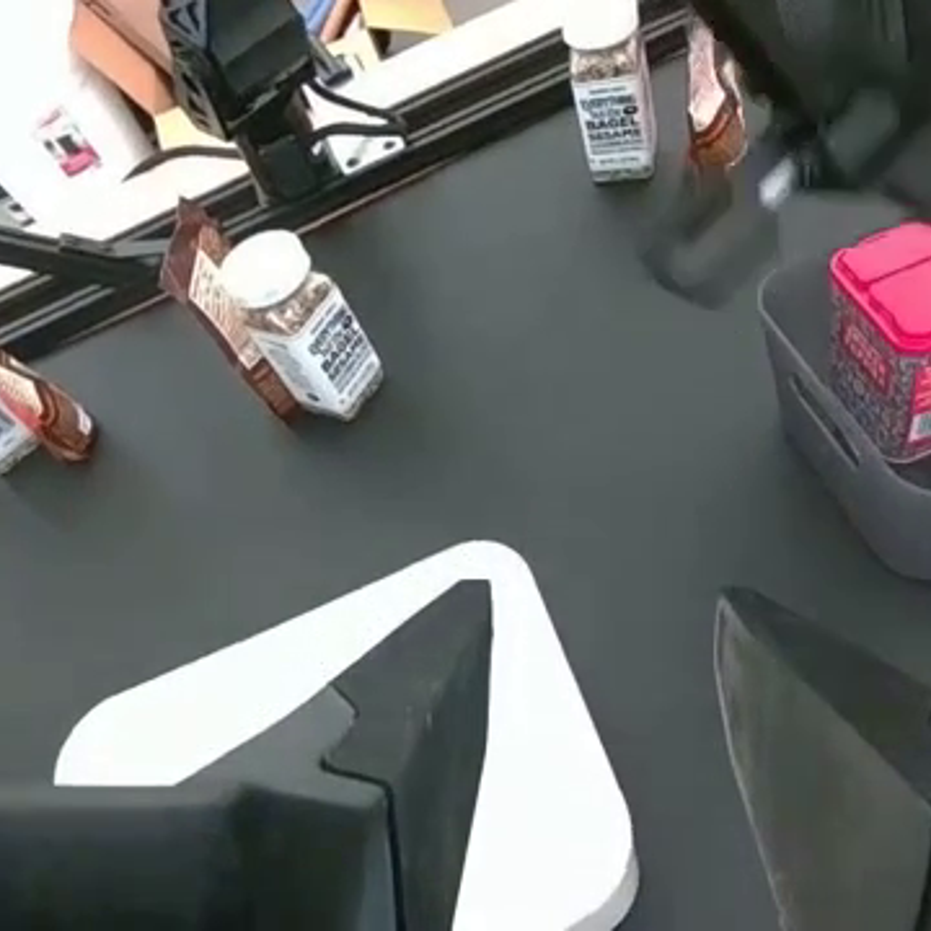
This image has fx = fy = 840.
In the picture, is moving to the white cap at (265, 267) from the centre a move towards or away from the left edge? towards
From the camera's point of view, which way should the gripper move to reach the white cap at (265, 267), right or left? left
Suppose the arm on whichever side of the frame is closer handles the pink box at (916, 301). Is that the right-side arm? yes
